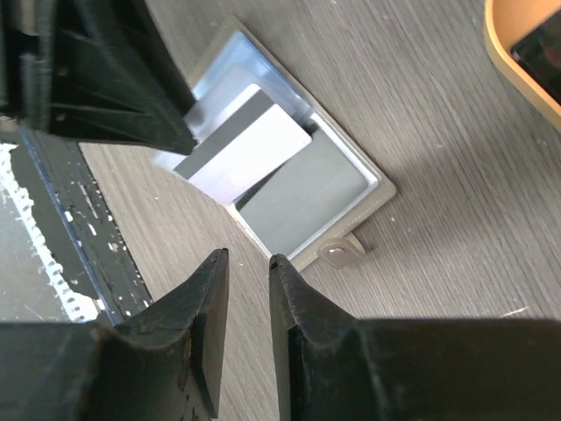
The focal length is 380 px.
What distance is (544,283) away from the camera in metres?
0.22

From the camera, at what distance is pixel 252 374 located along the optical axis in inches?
12.37

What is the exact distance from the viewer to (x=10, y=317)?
44.1 centimetres

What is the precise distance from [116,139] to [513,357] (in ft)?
0.69

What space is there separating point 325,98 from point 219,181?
0.09m

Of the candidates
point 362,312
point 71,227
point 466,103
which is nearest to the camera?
point 466,103

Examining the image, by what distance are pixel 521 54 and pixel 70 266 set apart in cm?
40.1

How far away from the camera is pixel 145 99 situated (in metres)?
0.18

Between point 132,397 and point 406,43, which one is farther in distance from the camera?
point 406,43

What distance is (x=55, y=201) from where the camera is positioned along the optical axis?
36.5 centimetres

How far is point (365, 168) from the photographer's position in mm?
242

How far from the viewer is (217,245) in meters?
0.30

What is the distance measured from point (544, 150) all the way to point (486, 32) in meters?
0.07

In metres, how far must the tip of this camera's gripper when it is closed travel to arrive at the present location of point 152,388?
0.10

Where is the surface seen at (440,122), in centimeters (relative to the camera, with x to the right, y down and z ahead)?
(9.1, -5.0, 22.2)

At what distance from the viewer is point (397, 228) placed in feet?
0.80

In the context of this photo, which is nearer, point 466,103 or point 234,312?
point 466,103

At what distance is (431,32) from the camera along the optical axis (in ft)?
0.70

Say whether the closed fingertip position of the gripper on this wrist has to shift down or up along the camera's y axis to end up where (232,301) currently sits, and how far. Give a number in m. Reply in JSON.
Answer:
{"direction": "down", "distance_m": 0.054}

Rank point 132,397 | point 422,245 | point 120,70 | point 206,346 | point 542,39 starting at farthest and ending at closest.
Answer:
1. point 422,245
2. point 542,39
3. point 120,70
4. point 206,346
5. point 132,397

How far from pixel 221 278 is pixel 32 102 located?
0.13 m

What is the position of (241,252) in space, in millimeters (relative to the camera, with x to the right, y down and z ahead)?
(-31, 32, 294)

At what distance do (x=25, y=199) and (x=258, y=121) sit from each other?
28.9 centimetres

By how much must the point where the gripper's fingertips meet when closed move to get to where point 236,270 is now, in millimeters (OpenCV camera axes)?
(-22, 28, 150)

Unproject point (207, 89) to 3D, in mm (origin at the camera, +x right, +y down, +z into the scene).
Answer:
(-51, -84, 262)

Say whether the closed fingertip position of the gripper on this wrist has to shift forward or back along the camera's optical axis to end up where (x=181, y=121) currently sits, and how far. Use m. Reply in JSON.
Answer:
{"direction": "forward", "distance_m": 0.054}

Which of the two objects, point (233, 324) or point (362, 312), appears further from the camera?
point (233, 324)
